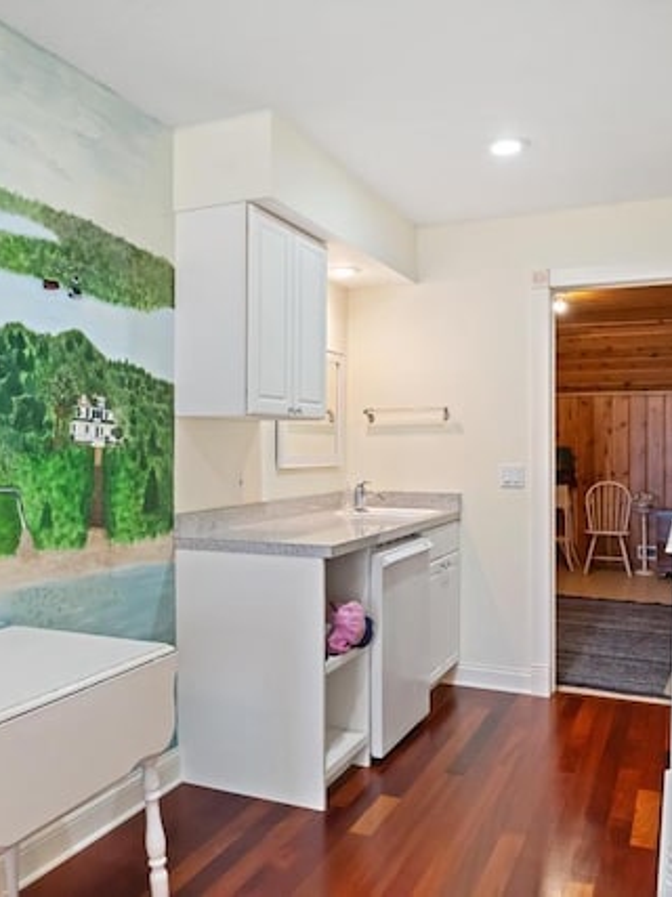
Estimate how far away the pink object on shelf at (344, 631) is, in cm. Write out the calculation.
Endpoints: (346, 601), (346, 653)
Physical size ≈ 18.8 cm
Size in pixels = 653 - 601 = 52 px
Focal length ≈ 810 px
Distance = focal length × physical size / size in pixels = 810 × 18.8 / 52 = 292.8 cm
